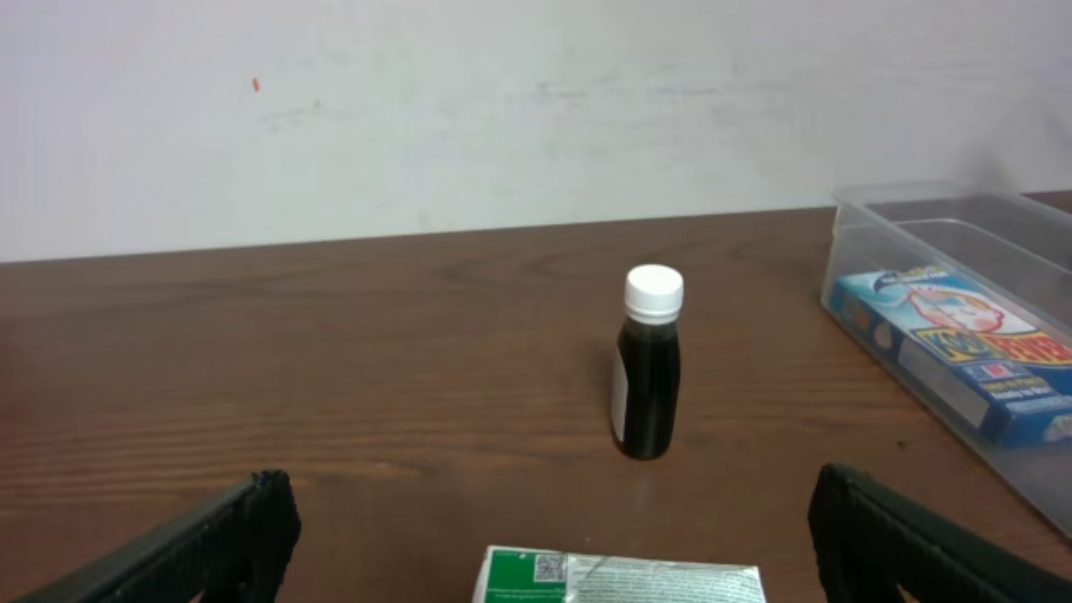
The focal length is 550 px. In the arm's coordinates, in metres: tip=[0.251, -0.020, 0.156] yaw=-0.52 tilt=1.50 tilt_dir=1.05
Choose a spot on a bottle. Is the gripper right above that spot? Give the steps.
Bottle: at (649, 354)
Where the gripper would land: below the image
Offset right in the image ≈ 0.057 m
Offset up in the image ≈ 0.170 m
Image right, in the arm's axes = (cos(yaw), sin(yaw)) = (cos(-0.52), sin(-0.52)) = (0.868, -0.497)
Image up, in the arm's axes = (-sin(yaw), cos(yaw)) = (0.497, 0.868)
Move = offset right × image right + offset up × image up = 0.057 × (0.868, -0.497) + 0.170 × (0.497, 0.868) = (0.134, 0.119) m
Target = tip + move = (0.251, -0.020) + (0.134, 0.119) = (0.385, 0.099) m
Distance to move = √(0.134² + 0.119²) = 0.179 m
Lined up (within 0.02 m)? 0.179 ≥ 0.02, so no
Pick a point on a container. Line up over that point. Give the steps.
Container: at (947, 287)
Where the gripper would land: below the image
Offset right in the image ≈ 0.245 m
Offset up in the image ≈ 0.221 m
Image right, in the arm's axes = (cos(yaw), sin(yaw)) = (cos(-0.52), sin(-0.52)) = (0.868, -0.497)
Image up, in the arm's axes = (-sin(yaw), cos(yaw)) = (0.497, 0.868)
Move = offset right × image right + offset up × image up = 0.245 × (0.868, -0.497) + 0.221 × (0.497, 0.868) = (0.322, 0.070) m
Target = tip + move = (0.251, -0.020) + (0.322, 0.070) = (0.573, 0.050) m
Distance to move = √(0.322² + 0.070²) = 0.330 m
Already lined up (within 0.02 m)? 0.330 ≥ 0.02, so no
